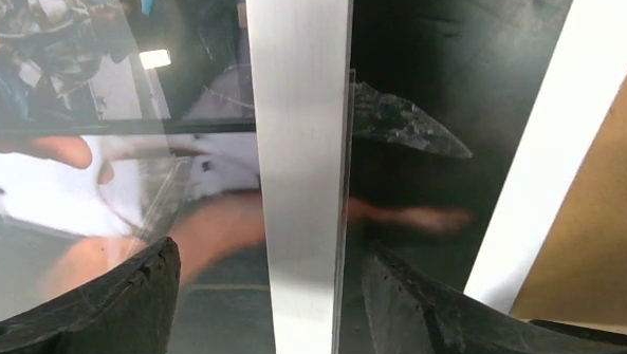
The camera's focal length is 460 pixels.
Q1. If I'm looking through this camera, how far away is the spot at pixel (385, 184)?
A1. About 142mm.

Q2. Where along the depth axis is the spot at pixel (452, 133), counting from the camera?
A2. Approximately 129mm.

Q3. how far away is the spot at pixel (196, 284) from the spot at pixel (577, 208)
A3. That's roughly 140mm.

